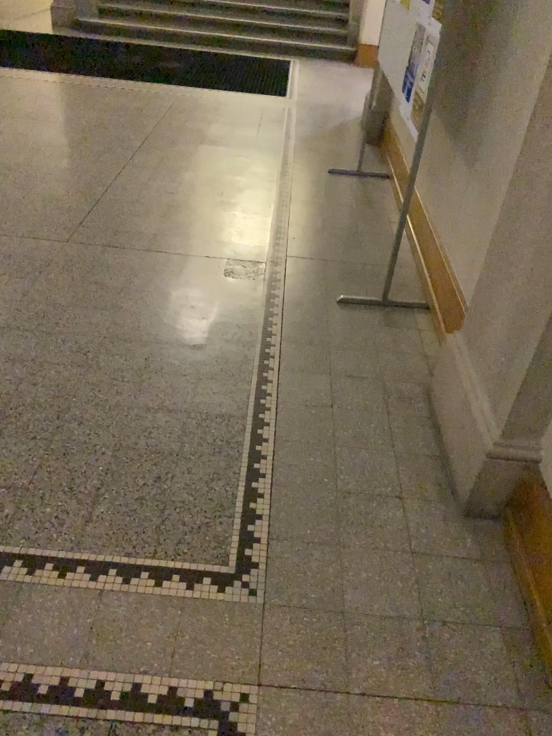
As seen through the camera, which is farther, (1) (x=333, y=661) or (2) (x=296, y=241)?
(2) (x=296, y=241)

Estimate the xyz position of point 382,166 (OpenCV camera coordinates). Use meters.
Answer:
(0.79, -1.42, 4.48)

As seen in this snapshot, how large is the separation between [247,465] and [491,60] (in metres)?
1.91

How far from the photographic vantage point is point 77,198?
11.7 ft

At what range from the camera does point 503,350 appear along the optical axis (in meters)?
1.72

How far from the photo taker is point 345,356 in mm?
2467

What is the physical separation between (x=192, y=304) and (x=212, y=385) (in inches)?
22.8

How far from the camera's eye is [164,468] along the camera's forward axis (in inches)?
73.7

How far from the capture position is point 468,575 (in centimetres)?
164

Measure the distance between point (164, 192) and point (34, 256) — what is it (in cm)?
108

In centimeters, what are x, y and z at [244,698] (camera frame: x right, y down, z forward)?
(-7, 74, 134)

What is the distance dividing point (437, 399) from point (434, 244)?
996 millimetres

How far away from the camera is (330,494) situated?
184 centimetres

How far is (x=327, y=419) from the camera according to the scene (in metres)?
2.13

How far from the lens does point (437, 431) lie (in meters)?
2.10

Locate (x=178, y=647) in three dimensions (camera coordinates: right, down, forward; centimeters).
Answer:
(-22, 67, 141)

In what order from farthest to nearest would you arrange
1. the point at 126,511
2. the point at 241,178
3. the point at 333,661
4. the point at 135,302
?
the point at 241,178
the point at 135,302
the point at 126,511
the point at 333,661

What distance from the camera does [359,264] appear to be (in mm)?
3168

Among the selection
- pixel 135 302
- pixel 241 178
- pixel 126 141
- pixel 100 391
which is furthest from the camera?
pixel 126 141

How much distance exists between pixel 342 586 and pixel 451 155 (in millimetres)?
2027

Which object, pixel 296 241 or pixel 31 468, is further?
pixel 296 241

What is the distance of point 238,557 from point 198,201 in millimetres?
2561
